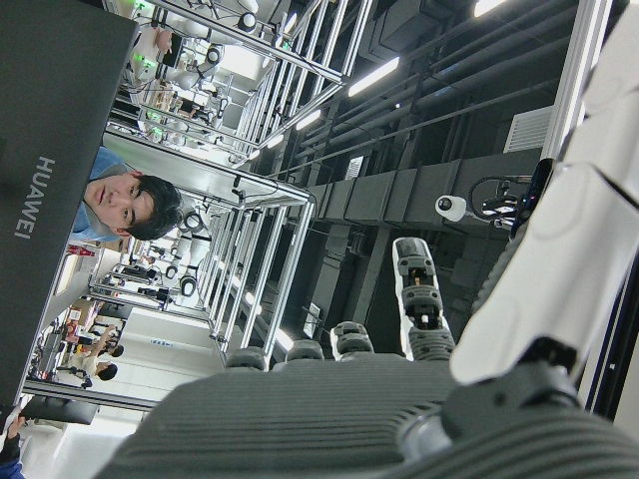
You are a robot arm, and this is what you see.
**I need to know if pixel (575, 214) is closer than 100 millimetres to the camera. Answer yes or no.**
no

**Identify the one closer to the camera: pixel (78, 396) or pixel (62, 241).**
pixel (62, 241)

**Where along the depth axis is pixel (447, 387), counting from the camera? A rough figure will do. Spell it out.**
one hundred eighty-seven millimetres

**Measure pixel (275, 435) to pixel (575, 214), straight line. A rough figure will do. Spell it out.**
one hundred thirty-three millimetres

**How much farther from the camera is pixel (68, 417) than pixel (275, 435)? A rough figure will do. Spell it out.**
two thousand eight millimetres

**Say the depth of pixel (140, 426). A rough figure will do. Spell it out.**
one hundred sixty-one millimetres

